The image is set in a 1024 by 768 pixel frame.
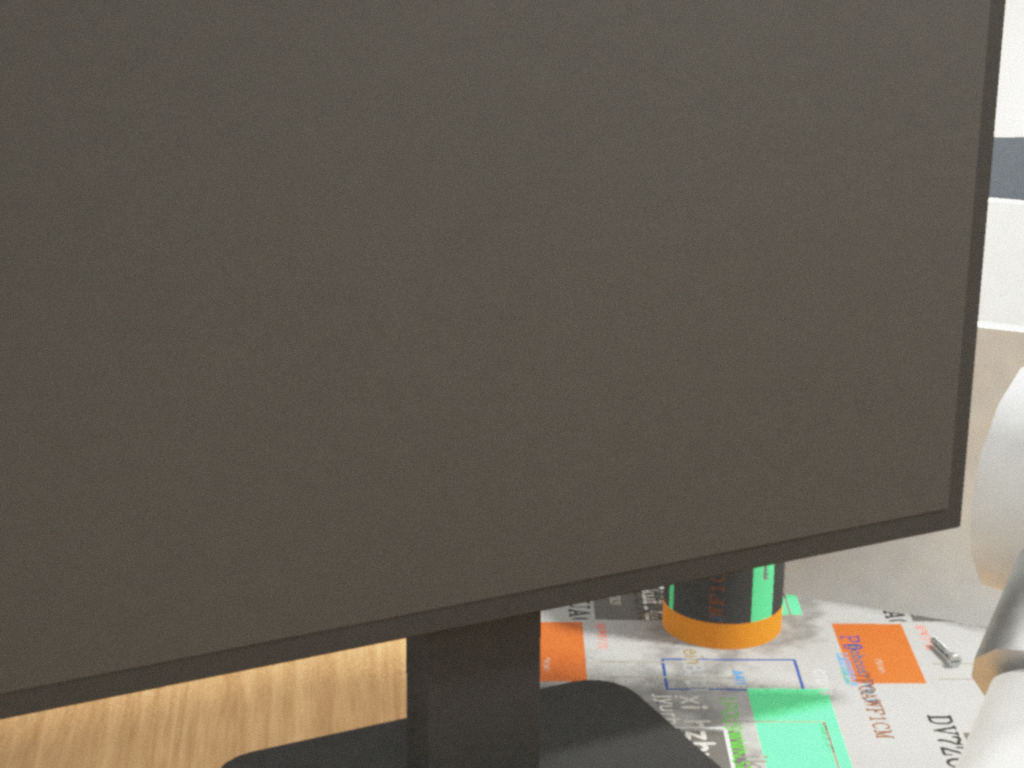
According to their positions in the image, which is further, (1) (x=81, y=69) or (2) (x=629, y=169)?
(2) (x=629, y=169)

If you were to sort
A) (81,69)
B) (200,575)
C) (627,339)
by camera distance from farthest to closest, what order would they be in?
(627,339)
(200,575)
(81,69)

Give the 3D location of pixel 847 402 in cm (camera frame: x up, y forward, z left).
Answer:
(-0.9, 91.4, -15.5)

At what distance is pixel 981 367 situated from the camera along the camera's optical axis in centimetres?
104.7

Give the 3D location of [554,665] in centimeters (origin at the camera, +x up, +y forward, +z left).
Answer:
(-14.8, 104.1, -2.2)

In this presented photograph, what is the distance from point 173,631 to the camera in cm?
79.8

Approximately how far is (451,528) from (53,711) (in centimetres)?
27.3

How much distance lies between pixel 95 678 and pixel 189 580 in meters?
0.053

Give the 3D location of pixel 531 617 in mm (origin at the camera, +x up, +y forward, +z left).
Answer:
(-104, 885, -9)

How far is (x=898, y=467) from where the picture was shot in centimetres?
93.9

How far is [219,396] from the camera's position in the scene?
0.776 m

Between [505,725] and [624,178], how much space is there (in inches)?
10.01

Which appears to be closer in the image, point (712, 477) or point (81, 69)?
point (81, 69)

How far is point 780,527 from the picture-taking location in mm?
919

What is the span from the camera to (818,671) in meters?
1.037

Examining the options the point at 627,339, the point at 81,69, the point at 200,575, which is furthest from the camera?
the point at 627,339

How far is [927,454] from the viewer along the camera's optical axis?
94.5 centimetres

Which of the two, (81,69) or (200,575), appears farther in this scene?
(200,575)

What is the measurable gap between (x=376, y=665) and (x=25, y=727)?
182 millimetres

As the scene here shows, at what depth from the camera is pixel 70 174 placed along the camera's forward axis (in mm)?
725

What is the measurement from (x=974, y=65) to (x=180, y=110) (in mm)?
366

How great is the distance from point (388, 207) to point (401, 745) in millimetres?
286

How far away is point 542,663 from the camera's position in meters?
1.043
